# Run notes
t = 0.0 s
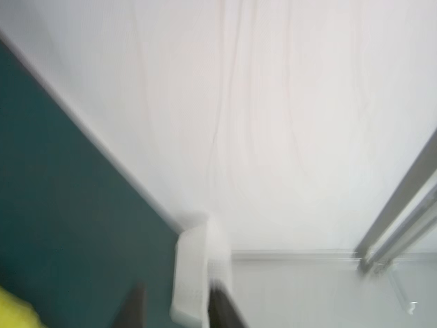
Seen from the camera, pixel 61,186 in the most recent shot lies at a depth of 12.1 inches.
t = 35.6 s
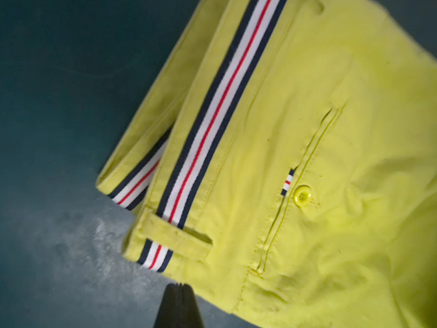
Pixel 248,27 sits 6.0 inches from the camera.
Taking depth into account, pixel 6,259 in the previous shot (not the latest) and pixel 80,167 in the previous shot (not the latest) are 6.2 inches apart.
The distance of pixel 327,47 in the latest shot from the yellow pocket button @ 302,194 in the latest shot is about 4.1 inches.
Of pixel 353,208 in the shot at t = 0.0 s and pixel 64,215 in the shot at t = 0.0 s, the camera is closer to pixel 64,215 in the shot at t = 0.0 s.
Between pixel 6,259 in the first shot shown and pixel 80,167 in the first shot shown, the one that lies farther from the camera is pixel 80,167 in the first shot shown.
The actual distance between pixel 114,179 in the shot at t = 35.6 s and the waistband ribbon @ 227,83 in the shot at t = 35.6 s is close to 3.8 inches.
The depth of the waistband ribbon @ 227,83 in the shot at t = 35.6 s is 6.0 inches.
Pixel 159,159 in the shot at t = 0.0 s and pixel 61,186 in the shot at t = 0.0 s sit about 7.5 inches from each other.
